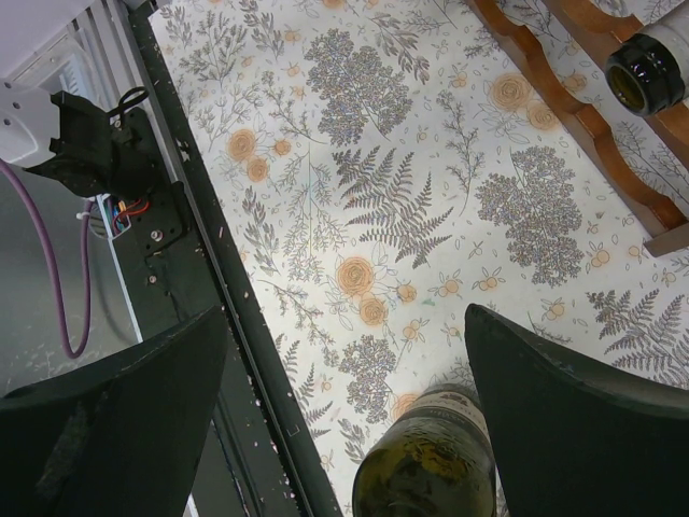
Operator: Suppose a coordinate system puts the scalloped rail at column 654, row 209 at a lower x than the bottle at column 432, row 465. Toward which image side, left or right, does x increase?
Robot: Left
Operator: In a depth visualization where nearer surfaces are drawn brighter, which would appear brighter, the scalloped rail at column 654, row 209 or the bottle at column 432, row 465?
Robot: The bottle
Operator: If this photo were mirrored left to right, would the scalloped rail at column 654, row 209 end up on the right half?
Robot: No
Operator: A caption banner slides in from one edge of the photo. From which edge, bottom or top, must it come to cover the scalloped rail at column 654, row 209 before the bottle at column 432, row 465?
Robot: Top
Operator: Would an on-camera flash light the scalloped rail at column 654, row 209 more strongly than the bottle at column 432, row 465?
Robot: No
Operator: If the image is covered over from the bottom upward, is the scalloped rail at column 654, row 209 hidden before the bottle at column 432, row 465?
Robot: No
